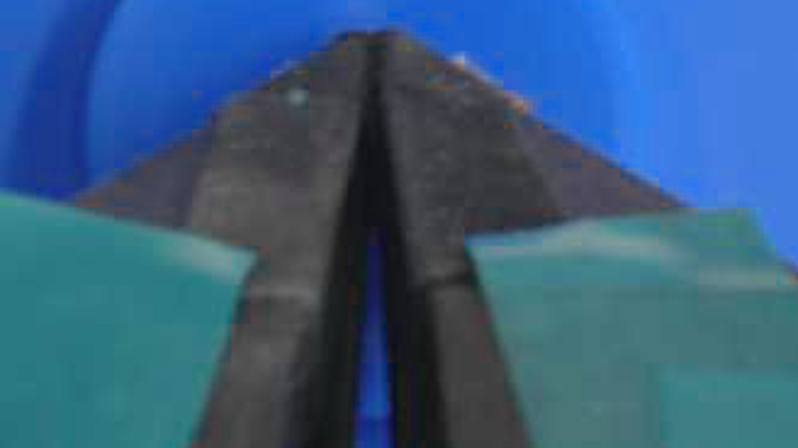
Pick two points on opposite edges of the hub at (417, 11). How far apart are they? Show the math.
Actual size ≈ 5.0 cm
Endpoints: (108, 26), (613, 2)
Size in the image = √((613 - 108)² + (26 - 2)²) = 506 px
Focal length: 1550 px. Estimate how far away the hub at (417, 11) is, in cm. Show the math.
Distance = focal length × actual size / size in the image = 1550 × 5.0 / 506 = 15.3 cm
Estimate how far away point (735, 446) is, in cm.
7.0
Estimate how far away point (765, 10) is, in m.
0.153
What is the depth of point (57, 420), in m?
0.071
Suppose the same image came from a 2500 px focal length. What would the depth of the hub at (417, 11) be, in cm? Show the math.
Distance = focal length × actual size / size in the image = 2500 × 5.0 / 506 = 24.7 cm
